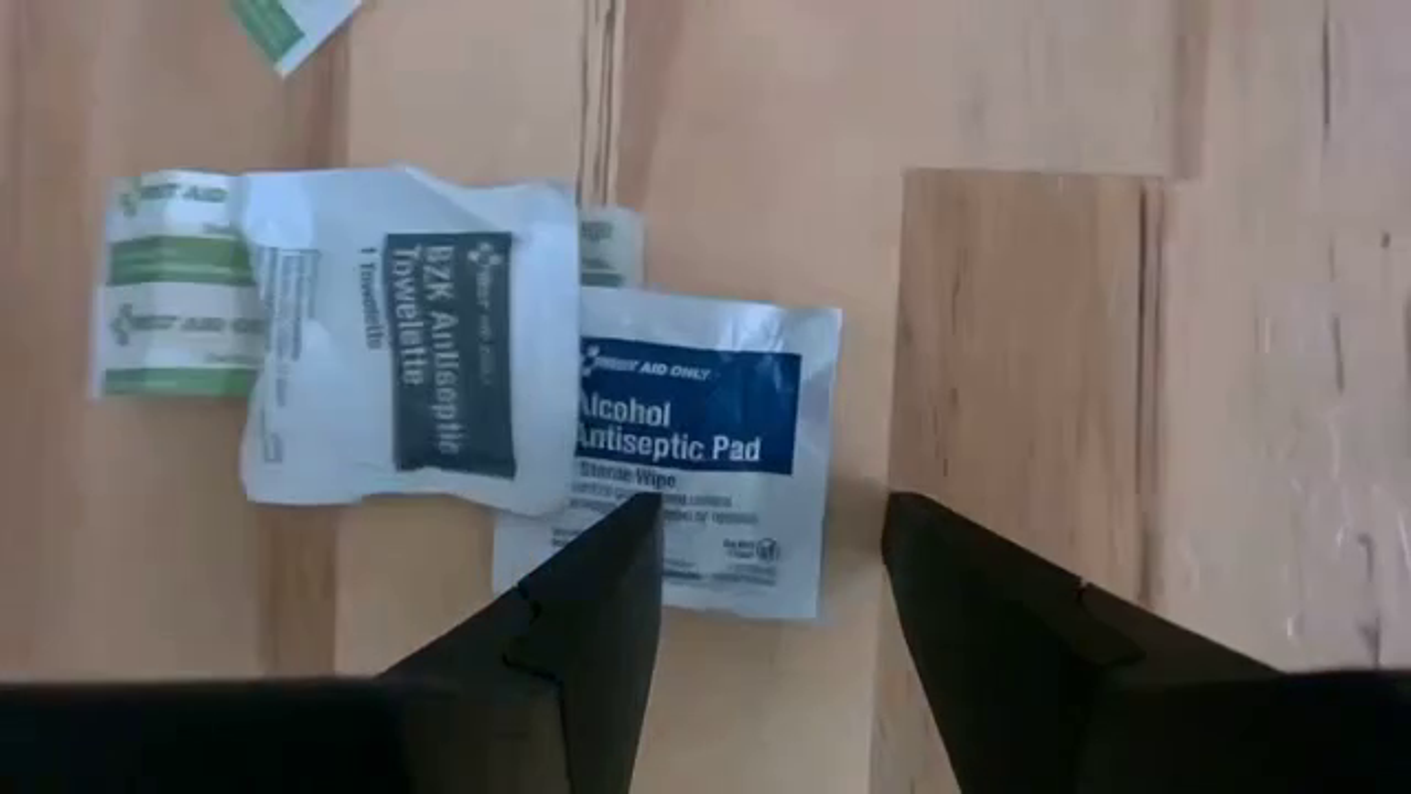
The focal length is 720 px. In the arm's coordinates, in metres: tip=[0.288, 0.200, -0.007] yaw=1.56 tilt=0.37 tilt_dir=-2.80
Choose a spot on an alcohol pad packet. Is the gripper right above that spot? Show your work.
Alcohol pad packet: at (704, 442)
Where the gripper would land: (788, 518)
Error right in the picture ≈ -0.012 m
Error up in the picture ≈ 0.012 m
Picture right, in the arm's axes = (cos(yaw), sin(yaw)) = (cos(1.56), sin(1.56)) = (0.011, 1.000)
Picture up, in the arm's axes = (-sin(yaw), cos(yaw)) = (-1.000, 0.011)
Move = error right × picture right + error up × picture up = -0.012 × (0.011, 1.000) + 0.012 × (-1.000, 0.011) = (-0.012, -0.012) m
Goal = tip + move = (0.288, 0.200) + (-0.012, -0.012) = (0.276, 0.188) m
Length of the move = √((-0.012)² + (-0.012)²) = 0.017 m
Lined up (within 0.02 m)? 0.017 < 0.02, so yes
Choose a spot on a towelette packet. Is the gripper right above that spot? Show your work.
Towelette packet: at (408, 342)
Where the gripper would land: (788, 518)
Error right in the picture ≈ -0.055 m
Error up in the picture ≈ 0.026 m
Picture right, in the arm's axes = (cos(yaw), sin(yaw)) = (cos(1.56), sin(1.56)) = (0.011, 1.000)
Picture up, in the arm's axes = (-sin(yaw), cos(yaw)) = (-1.000, 0.011)
Move = error right × picture right + error up × picture up = -0.055 × (0.011, 1.000) + 0.026 × (-1.000, 0.011) = (-0.027, -0.055) m
Goal = tip + move = (0.288, 0.200) + (-0.027, -0.055) = (0.261, 0.145) m
Length of the move = √((-0.027)² + (-0.055)²) = 0.061 m
Lined up (within 0.02 m)? 0.061 ≥ 0.02, so no
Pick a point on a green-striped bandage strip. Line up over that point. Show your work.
Green-striped bandage strip: at (179, 287)
Where the gripper would land: (788, 518)
Error right in the picture ≈ -0.092 m
Error up in the picture ≈ 0.035 m
Picture right, in the arm's axes = (cos(yaw), sin(yaw)) = (cos(1.56), sin(1.56)) = (0.011, 1.000)
Picture up, in the arm's axes = (-sin(yaw), cos(yaw)) = (-1.000, 0.011)
Move = error right × picture right + error up × picture up = -0.092 × (0.011, 1.000) + 0.035 × (-1.000, 0.011) = (-0.036, -0.092) m
Goal = tip + move = (0.288, 0.200) + (-0.036, -0.092) = (0.252, 0.108) m
Length of the move = √((-0.036)² + (-0.092)²) = 0.099 m
Lined up already (within 0.02 m)? 0.099 ≥ 0.02, so no
